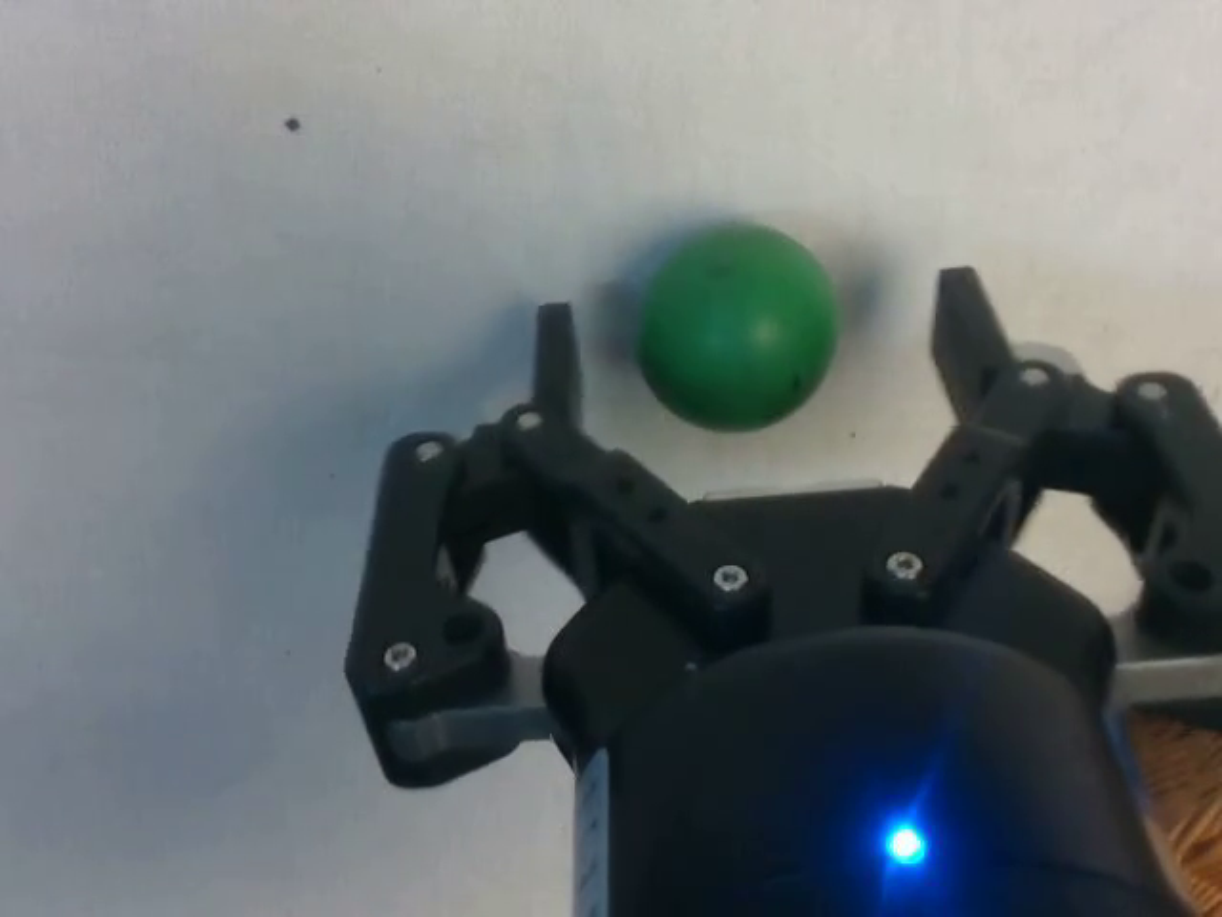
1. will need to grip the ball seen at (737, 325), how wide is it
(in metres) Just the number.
0.041
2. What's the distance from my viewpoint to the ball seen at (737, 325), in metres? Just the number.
0.229
